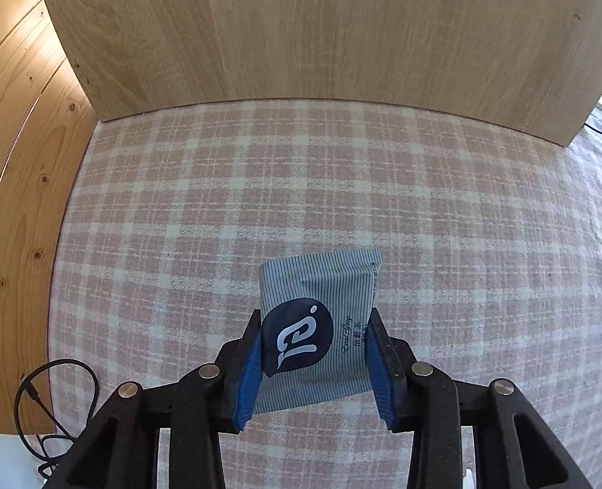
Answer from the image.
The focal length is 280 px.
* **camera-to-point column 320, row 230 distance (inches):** 10.6
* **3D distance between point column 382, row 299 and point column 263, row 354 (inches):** 6.8
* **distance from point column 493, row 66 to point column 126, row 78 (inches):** 17.7
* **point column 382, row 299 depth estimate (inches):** 9.7
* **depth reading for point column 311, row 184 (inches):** 11.0
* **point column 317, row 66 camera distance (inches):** 10.4
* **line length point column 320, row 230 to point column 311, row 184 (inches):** 1.9
